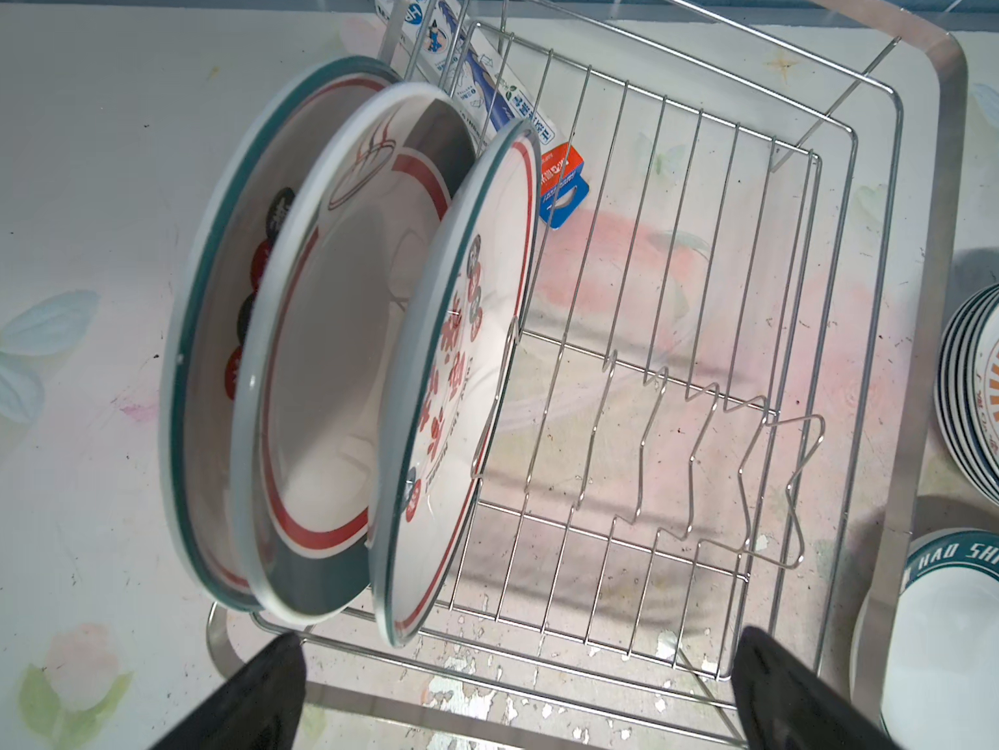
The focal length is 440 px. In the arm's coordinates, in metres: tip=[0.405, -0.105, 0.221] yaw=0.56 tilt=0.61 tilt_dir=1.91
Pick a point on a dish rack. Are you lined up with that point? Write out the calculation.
Dish rack: pixel (665, 442)
Spot straight below the gripper: (465, 520)
Error right in the picture ≈ 0.147 m
Error up in the picture ≈ 0.047 m
Picture right, in the arm's axes = (cos(yaw), sin(yaw)) = (cos(0.56), sin(0.56)) = (0.847, 0.531)
Picture up, in the arm's axes = (-sin(yaw), cos(yaw)) = (-0.531, 0.847)
Move = error right * picture right + error up * picture up = 0.147 * (0.847, 0.531) + 0.047 * (-0.531, 0.847) = (0.100, 0.118) m
New position = tip + move = (0.405, -0.105) + (0.100, 0.118) = (0.505, 0.013) m
Length of the move = sqrt(0.100^2 + 0.118^2) = 0.155 m
Lined up (within 0.02 m)? 0.155 >= 0.02, so no
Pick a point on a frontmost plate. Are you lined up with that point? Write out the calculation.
Frontmost plate: pixel (448, 298)
Spot straight below the gripper: (465, 520)
Error right in the picture ≈ -0.014 m
Error up in the picture ≈ 0.075 m
Picture right, in the arm's axes = (cos(yaw), sin(yaw)) = (cos(0.56), sin(0.56)) = (0.847, 0.531)
Picture up, in the arm's axes = (-sin(yaw), cos(yaw)) = (-0.531, 0.847)
Move = error right * picture right + error up * picture up = -0.014 * (0.847, 0.531) + 0.075 * (-0.531, 0.847) = (-0.052, 0.056) m
New position = tip + move = (0.405, -0.105) + (-0.052, 0.056) = (0.353, -0.049) m
Length of the move = sqrt((-0.052)^2 + 0.056^2) = 0.076 m
Lined up (within 0.02 m)? 0.076 >= 0.02, so no
